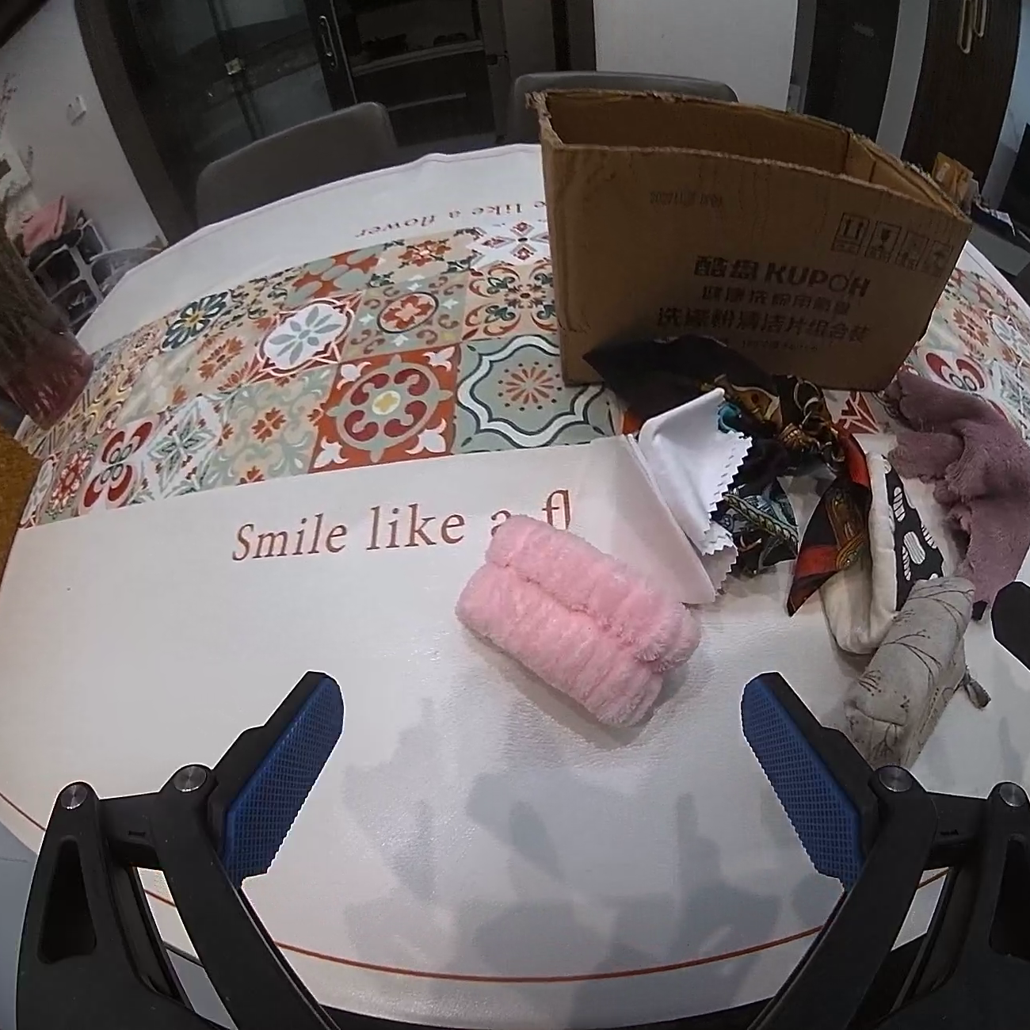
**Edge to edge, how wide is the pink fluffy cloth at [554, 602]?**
about 54 mm

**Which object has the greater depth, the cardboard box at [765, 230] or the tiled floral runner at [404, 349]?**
the tiled floral runner

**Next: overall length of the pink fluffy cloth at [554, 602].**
about 88 mm

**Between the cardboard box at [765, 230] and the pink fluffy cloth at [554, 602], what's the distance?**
about 199 mm

